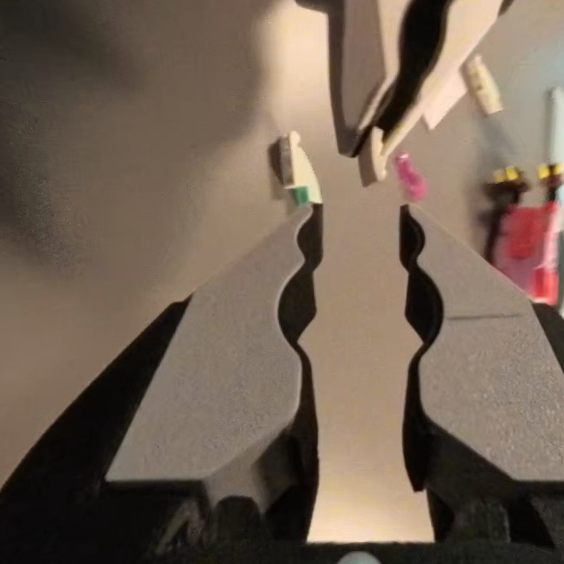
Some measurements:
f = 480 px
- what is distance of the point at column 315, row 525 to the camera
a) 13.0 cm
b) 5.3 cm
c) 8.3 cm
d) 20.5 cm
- d)
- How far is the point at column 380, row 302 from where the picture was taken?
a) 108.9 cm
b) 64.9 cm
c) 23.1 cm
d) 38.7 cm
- c)
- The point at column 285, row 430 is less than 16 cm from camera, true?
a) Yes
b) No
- a)
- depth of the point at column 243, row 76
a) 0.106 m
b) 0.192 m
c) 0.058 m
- b)
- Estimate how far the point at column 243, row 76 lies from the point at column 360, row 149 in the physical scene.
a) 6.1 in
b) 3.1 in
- b)
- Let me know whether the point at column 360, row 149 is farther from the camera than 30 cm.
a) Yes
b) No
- b)
